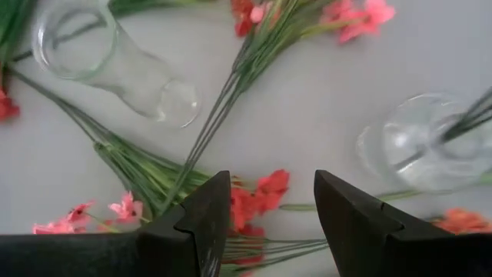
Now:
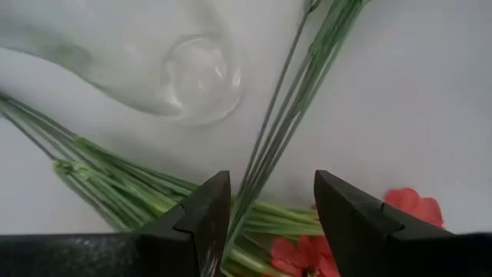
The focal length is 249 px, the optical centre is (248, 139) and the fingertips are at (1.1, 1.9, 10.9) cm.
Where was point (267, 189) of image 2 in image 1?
[201, 163]
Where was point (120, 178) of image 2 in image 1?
[128, 153]
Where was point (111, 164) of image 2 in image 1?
[124, 144]
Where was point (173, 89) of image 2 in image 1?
[161, 107]
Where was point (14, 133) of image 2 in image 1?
[73, 126]
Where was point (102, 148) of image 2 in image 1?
[119, 136]
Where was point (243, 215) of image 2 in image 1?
[184, 175]
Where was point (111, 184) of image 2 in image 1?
[124, 155]
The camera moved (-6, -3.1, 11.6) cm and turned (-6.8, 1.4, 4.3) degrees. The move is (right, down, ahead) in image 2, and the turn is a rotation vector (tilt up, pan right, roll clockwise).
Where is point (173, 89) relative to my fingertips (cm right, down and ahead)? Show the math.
Same point in image 1: (161, 107)
Lens distortion: small
Corrected for the turn = (161, 107) rotated by (6.8, -1.4, -4.3) degrees = (149, 83)
Parallax in x = 149 − 173 = -24 px
Pixels from centre = 149 − 248 = -99 px
Depth = (focal length × move right − pixels from centre × move ahead) ÷ parallax = (249 × (-6) − (-99) × 11.6) ÷ (-24) = (-1494 − (-1148.4)) ÷ (-24) = -345.6 ÷ (-24) = 14.4 cm
Right of the camera = (x − centre x) × depth ÷ focal length = (173 − 248) × 14.4 ÷ 249 = -4.3 cm
Down from the camera = (y − centre y) × depth ÷ focal length = (89 − 139) × 14.4 ÷ 249 = -2.9 cm
Offset = (right, down, depth) − fingertips = (-4.3, -2.9, 14.4) − (1.1, 1.9, 10.9) = (-5.4, -4.8, 3.5) cm
If I closed now, would that point be between the fingertips? no
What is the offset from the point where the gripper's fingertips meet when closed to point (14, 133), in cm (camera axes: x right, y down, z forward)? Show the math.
Same point in image 1: (73, 126)
Lens distortion: small
Corrected for the turn = (73, 126) rotated by (6.8, -1.4, -4.3) degrees = (60, 109)
Parallax in x = 60 − 14 = 46 px
Pixels from centre = 60 − 248 = -188 px
Depth = (focal length × move right − pixels from centre × move ahead) ÷ parallax = (249 × (-6) − (-188) × 11.6) ÷ 46 = (-1494 − (-2180.8)) ÷ 46 = 686.8 ÷ 46 = 14.9 cm
Right of the camera ≈ -14.2 cm
Down from the camera ≈ -0.4 cm
Offset = (right, down, depth) − fingertips = (-14.2, -0.4, 14.9) − (1.1, 1.9, 10.9) = (-15.3, -2.3, 4.0) cm
If I closed now, would that point be between the fingertips? no
